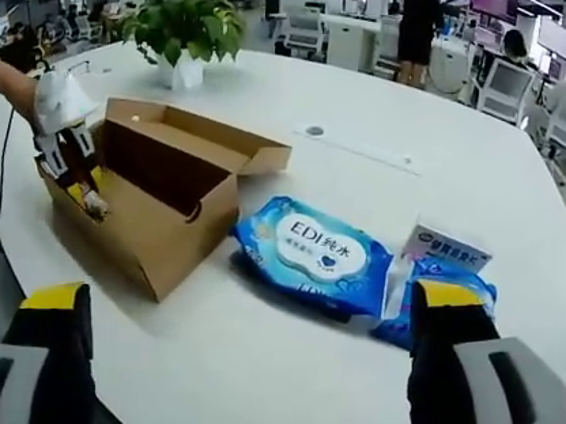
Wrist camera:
How far does the surface at (332, 87) lie from the point of view of this shot? Roughly is fine. -> 84 cm
How far does the surface at (249, 55) lie from the point of view of this shot? Roughly is fine. -> 111 cm
How far does the surface at (421, 190) lie from the point of view of this shot? Roughly is fine. -> 48 cm
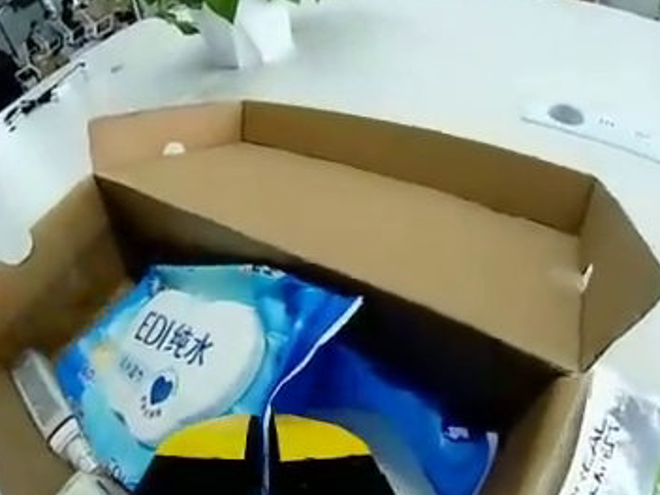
How far does the surface at (546, 277) lie from the point of view of this shot? Roughly is fine. -> 16 cm
How far does the surface at (425, 168) lie from the point of view of this shot? Roughly is fine. -> 27 cm
How far does the surface at (587, 315) lie from the point of view of this shot? Roughly is fine. -> 12 cm
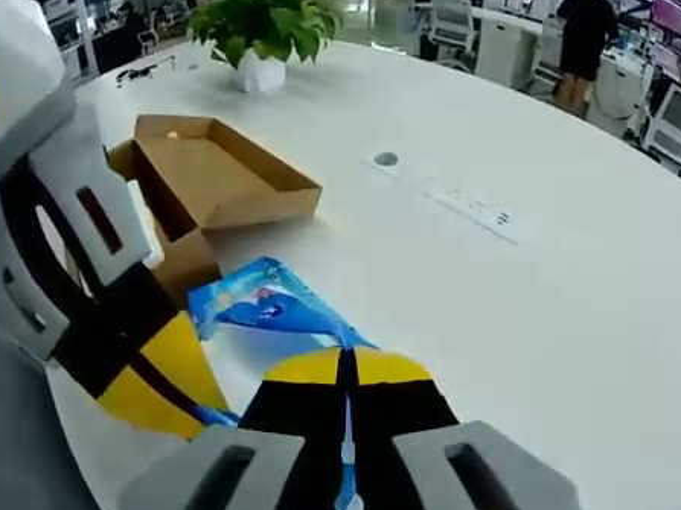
How far does the surface at (128, 20) lie from the point of view of this shot? Roughly is fine. -> 329 cm
How far does the surface at (439, 28) lie from the point of view of this shot? Roughly is fine. -> 249 cm
How far does the surface at (217, 239) lie from the point of view of this shot? Roughly is fine. -> 40 cm
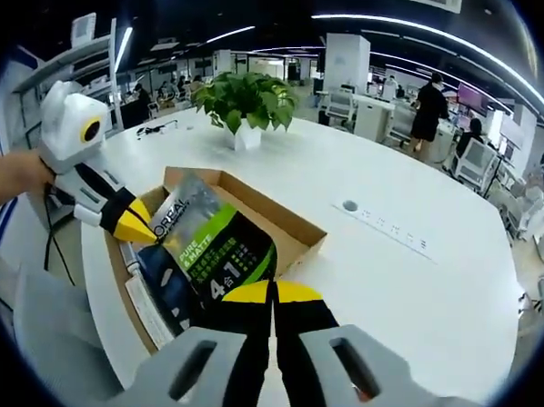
How far does the surface at (317, 173) lie from the point of view of this shot? Roughly is fine. -> 57 cm
How far does the surface at (299, 73) lie from the point of view of this shot? Roughly is fine. -> 512 cm
How far does the surface at (141, 257) lie from the point of view of this shot? Roughly is fine. -> 16 cm
